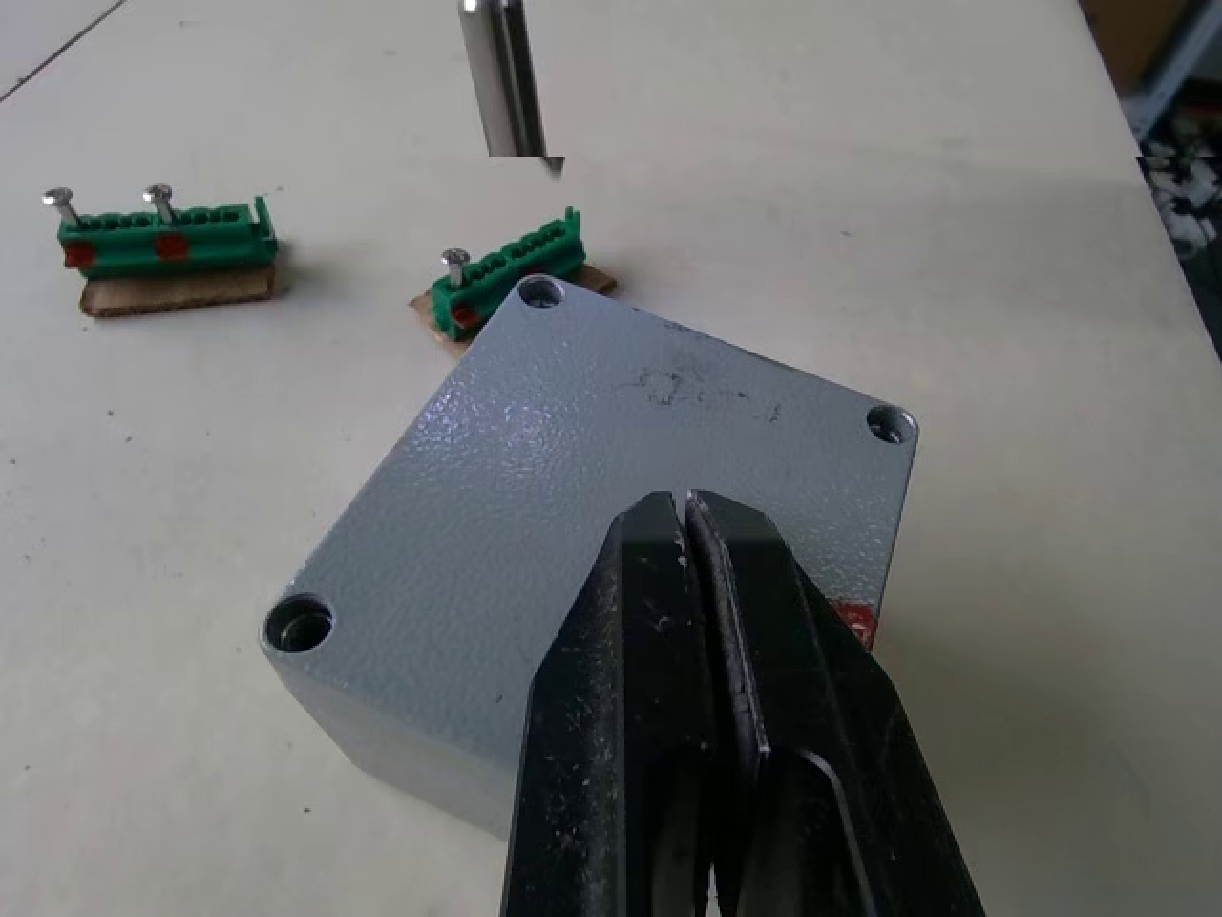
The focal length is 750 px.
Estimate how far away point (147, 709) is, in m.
0.138
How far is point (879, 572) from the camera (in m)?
0.106
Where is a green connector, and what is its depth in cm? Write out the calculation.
Position in the image: (554, 249)
Opposite edges: (433, 319), (579, 239)
Apparent span = √((579 - 433)² + (319 - 239)²) = 166 px
Actual span ≈ 4.5 cm
Depth = focal length × actual span / apparent span = 750 × 4.5 / 166 = 20.3 cm
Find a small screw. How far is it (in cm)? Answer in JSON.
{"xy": [58, 199], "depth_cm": 17.6}
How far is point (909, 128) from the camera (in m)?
0.286
